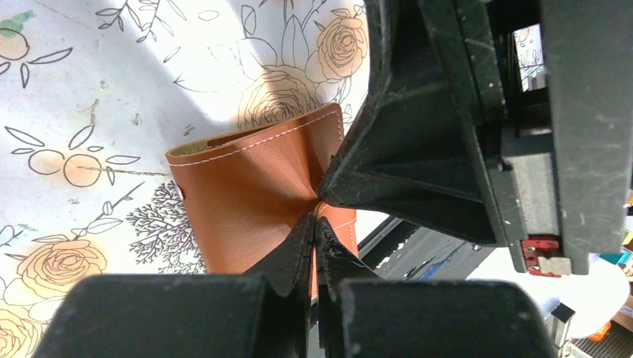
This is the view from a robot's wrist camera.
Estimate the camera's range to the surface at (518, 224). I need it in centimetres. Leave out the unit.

7.7

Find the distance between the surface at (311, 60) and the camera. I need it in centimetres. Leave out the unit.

13.9

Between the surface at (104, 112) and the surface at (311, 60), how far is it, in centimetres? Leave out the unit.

8.2

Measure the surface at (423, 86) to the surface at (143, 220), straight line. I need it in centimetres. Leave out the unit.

11.9

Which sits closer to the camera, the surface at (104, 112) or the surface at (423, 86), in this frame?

surface at (423, 86)

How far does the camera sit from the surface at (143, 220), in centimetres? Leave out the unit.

13.2

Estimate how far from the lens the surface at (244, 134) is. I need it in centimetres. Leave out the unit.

13.4

